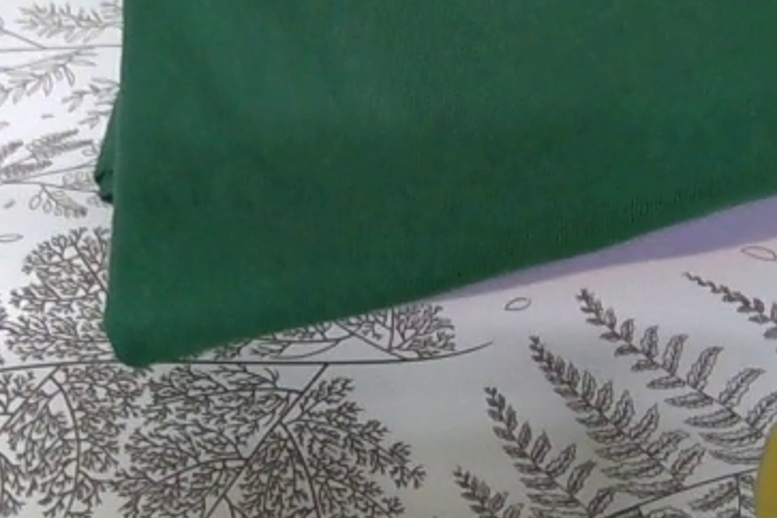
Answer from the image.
[request] What lateral correction lines the TCP up with the green cloth near 474,20 in cm?
[reply] right: 3.5 cm
[request] What vertical correction in the tool frame aligns the tool tip with the green cloth near 474,20 in cm?
[reply] up: 1.2 cm
[request] Compute the distance along the gripper's forward axis from the finger tips to the green cloth near 474,20. (in cm)
[reply] 13.5 cm
